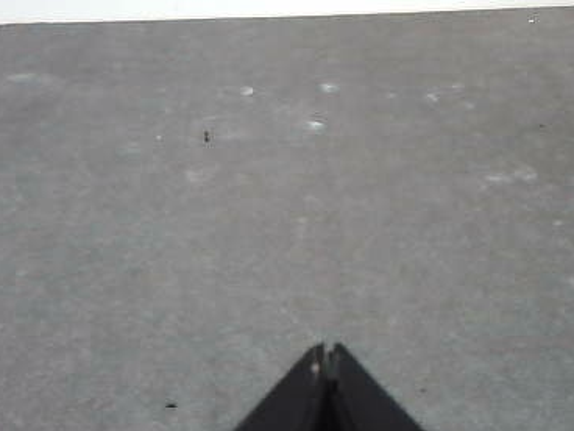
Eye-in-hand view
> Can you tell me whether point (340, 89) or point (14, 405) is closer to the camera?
Point (14, 405)
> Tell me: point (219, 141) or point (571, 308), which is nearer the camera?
Point (571, 308)
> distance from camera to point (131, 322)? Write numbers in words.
Thirteen inches
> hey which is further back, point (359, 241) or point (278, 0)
Point (278, 0)
